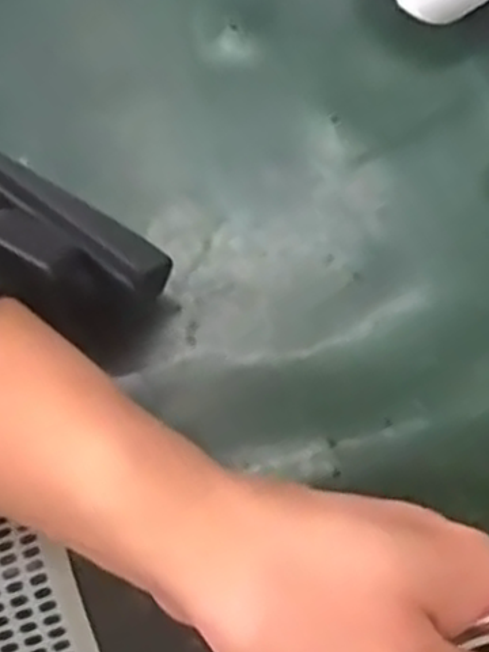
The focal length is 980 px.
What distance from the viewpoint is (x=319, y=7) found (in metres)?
0.38

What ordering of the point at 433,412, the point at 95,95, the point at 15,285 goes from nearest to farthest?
1. the point at 15,285
2. the point at 433,412
3. the point at 95,95

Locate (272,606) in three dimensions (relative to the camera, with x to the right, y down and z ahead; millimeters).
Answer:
(7, 68, 234)

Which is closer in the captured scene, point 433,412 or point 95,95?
point 433,412

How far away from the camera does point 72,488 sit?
0.803 feet

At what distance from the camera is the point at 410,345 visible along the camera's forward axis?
33.9cm

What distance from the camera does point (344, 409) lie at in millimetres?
326

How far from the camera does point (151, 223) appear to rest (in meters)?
0.36

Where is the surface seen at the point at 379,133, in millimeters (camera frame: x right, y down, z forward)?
(50, -70, 368)

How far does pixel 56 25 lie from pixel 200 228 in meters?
0.09

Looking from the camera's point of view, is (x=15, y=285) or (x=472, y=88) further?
(x=472, y=88)

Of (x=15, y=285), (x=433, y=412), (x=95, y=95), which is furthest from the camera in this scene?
(x=95, y=95)

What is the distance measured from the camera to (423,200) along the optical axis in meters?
0.36

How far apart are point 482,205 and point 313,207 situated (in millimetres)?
62

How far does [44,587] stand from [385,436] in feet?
0.40

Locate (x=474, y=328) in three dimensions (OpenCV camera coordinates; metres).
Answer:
(0.080, 0.001, 0.344)

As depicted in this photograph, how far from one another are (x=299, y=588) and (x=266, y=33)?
22.4cm

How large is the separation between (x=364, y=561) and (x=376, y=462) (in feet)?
0.30

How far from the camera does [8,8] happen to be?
376mm

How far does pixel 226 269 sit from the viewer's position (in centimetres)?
35.0

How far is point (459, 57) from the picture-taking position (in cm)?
38.2

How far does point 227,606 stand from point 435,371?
134 mm
